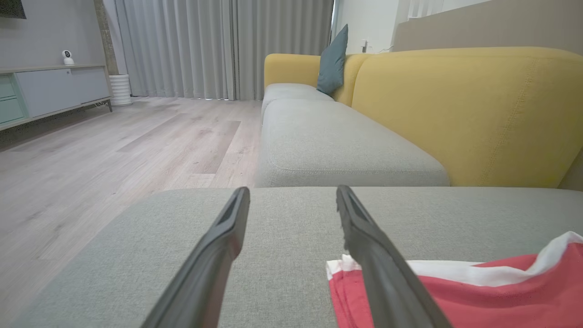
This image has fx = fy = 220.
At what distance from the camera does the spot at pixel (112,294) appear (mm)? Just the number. 220
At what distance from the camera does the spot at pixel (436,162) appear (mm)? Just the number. 673
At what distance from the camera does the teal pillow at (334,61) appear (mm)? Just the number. 1725
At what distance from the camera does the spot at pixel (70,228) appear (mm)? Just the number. 805
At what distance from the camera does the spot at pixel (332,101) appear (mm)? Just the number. 1535
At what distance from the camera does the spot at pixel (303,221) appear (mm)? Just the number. 327
